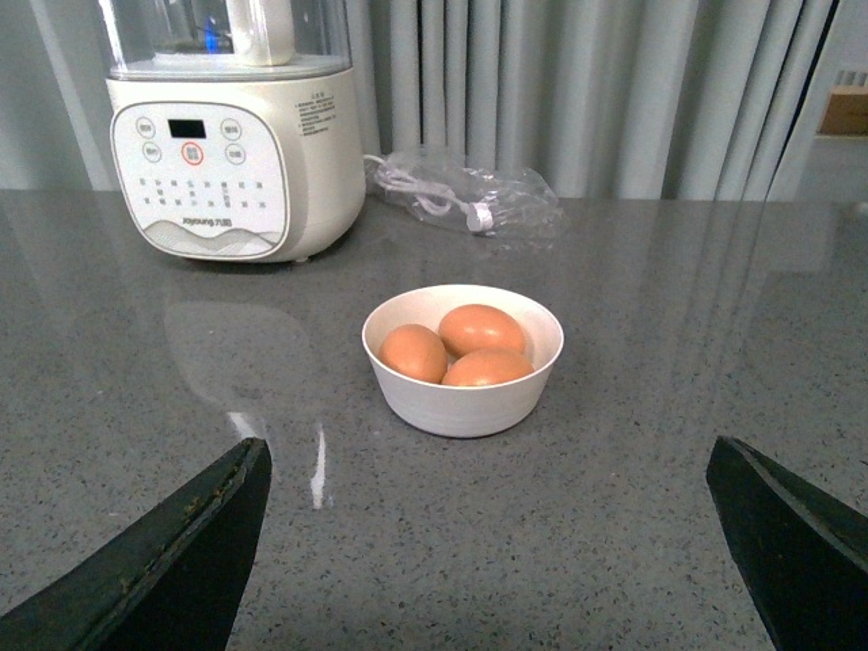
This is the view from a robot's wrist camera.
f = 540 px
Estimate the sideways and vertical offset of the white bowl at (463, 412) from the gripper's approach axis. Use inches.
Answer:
0.2 inches right and 4.4 inches down
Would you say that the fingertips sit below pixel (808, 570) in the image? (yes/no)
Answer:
No
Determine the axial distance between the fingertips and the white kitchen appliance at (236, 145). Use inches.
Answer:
14.6 inches
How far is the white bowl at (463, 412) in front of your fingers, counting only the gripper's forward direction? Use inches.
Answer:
6.0 inches
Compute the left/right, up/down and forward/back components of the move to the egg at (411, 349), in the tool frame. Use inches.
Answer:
0.9 inches left, 3.8 inches down and 7.5 inches forward
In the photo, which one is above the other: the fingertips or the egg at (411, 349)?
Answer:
The egg at (411, 349)
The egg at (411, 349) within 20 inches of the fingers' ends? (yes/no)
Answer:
Yes
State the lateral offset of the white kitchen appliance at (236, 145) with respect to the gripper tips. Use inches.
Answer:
6.6 inches left
